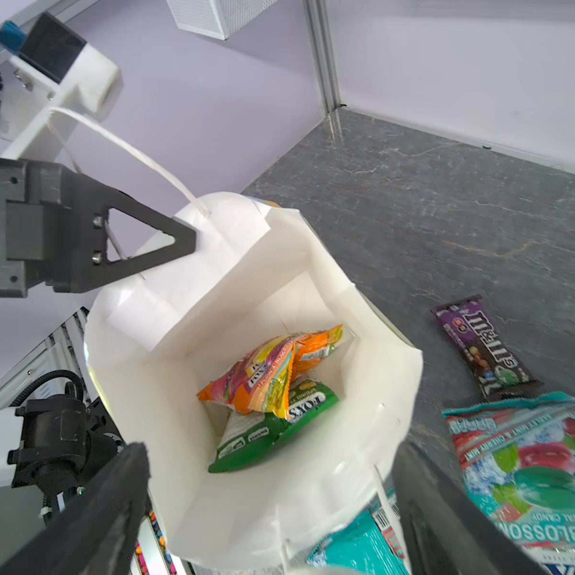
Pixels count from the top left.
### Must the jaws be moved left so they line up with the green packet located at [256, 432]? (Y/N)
Y

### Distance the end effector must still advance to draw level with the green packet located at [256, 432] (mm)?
161 millimetres

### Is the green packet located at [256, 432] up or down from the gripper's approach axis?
down

